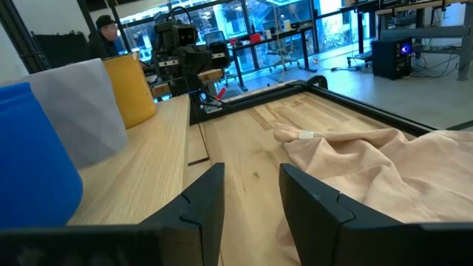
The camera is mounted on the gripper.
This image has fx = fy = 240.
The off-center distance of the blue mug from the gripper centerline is 12.5 cm to the left.
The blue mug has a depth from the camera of 14.0 cm.
